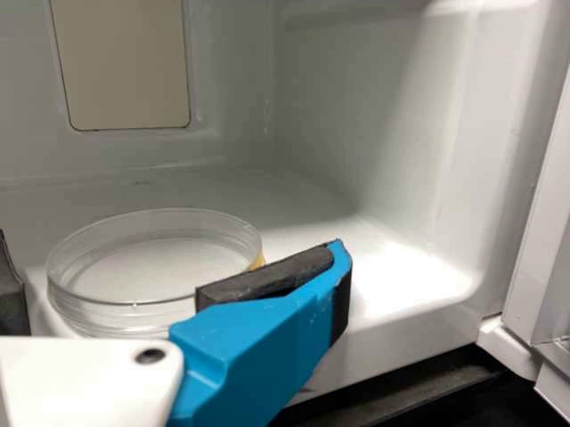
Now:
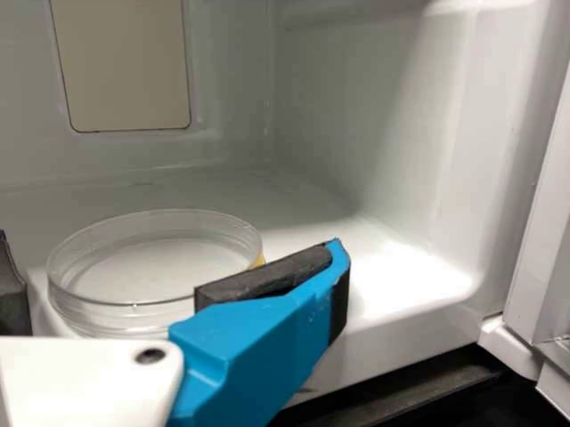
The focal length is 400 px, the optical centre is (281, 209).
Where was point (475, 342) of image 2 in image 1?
[474, 342]
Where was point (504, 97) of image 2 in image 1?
[505, 98]
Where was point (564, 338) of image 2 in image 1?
[563, 339]
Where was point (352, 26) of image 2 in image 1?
[352, 25]
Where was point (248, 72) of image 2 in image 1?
[247, 71]
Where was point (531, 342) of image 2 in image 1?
[530, 343]
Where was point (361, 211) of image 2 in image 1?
[360, 211]
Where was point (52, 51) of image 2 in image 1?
[52, 49]
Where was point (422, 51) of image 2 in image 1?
[423, 51]
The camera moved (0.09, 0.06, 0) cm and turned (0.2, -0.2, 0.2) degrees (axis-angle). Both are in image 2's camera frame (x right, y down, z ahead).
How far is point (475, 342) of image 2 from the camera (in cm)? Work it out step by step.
Match in image 1: (474, 342)
Lens distortion: small
Without the rotation = (474, 342) rotated by (-0.2, 0.2, -0.2) degrees = (476, 343)
Disparity in x = 476 - 475 = 1 px, too small to triangulate
Estimated depth ~ 21.6 cm
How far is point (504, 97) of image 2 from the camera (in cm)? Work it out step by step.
Match in image 1: (505, 98)
Lens distortion: small
Without the rotation = (505, 98) rotated by (-0.2, 0.2, -0.2) degrees = (506, 99)
Disparity in x = 506 - 504 = 2 px, too small to triangulate
Estimated depth ~ 16.8 cm
